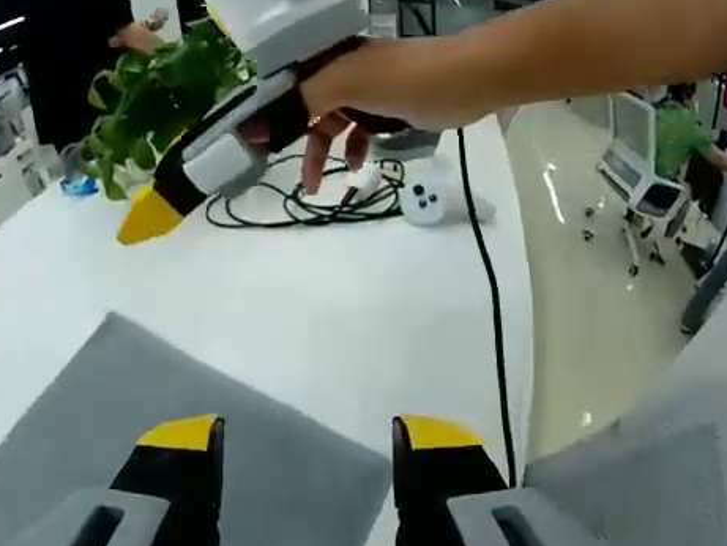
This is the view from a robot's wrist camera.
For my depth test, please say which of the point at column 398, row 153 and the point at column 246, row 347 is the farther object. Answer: point at column 398, row 153
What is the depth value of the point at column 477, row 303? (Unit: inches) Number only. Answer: 13.4
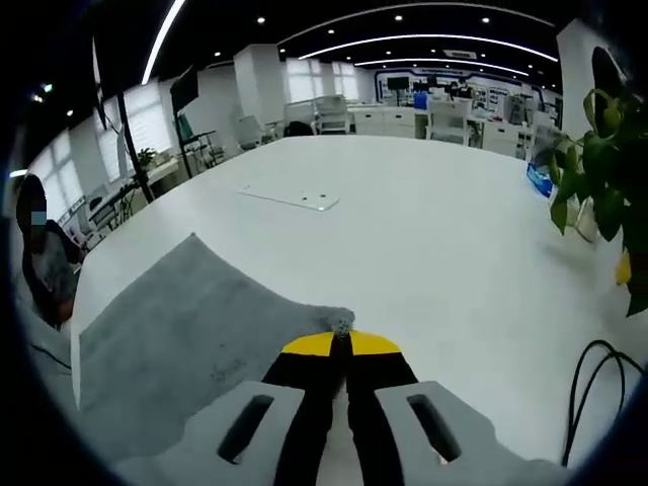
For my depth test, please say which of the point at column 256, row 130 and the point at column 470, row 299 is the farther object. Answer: point at column 256, row 130
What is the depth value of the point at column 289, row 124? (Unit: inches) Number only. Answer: 99.7
